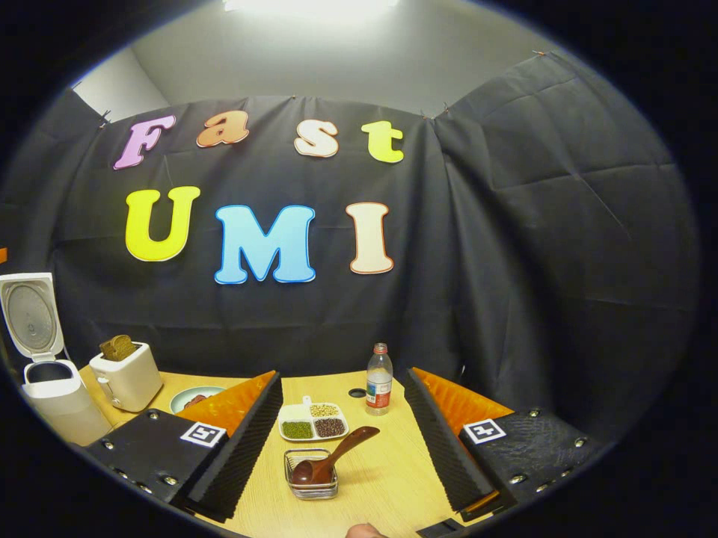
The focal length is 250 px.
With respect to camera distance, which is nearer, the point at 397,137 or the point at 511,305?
the point at 511,305

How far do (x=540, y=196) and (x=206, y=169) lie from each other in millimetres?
1185

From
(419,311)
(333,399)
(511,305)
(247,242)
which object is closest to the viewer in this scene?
(333,399)

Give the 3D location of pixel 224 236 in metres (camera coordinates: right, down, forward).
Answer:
(-0.471, -0.132, 0.745)

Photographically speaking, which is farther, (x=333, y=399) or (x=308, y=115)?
(x=308, y=115)

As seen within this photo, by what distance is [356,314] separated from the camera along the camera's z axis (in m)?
0.87

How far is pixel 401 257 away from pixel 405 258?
0.02 meters

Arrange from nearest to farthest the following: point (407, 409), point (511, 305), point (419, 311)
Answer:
point (407, 409) < point (511, 305) < point (419, 311)

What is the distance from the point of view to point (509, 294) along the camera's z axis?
0.69m

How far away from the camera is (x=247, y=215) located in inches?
30.47

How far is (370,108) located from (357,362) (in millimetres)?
1319

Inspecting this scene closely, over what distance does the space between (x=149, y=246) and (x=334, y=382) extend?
33.92 inches

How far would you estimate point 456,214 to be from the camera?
0.89 metres

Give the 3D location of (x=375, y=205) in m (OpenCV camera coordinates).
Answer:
(0.068, -0.282, 0.911)

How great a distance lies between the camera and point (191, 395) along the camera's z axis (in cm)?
46.1

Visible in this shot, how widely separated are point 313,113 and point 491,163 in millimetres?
800

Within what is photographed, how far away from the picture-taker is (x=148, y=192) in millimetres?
616

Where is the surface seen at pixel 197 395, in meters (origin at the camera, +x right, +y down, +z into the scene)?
(-0.447, 0.406, 0.471)

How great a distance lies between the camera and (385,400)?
0.49 m

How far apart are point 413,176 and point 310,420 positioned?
104.9 centimetres

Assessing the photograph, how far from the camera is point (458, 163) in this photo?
92.1cm

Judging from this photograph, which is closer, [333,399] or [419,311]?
[333,399]

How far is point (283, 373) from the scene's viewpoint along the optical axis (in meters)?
0.79
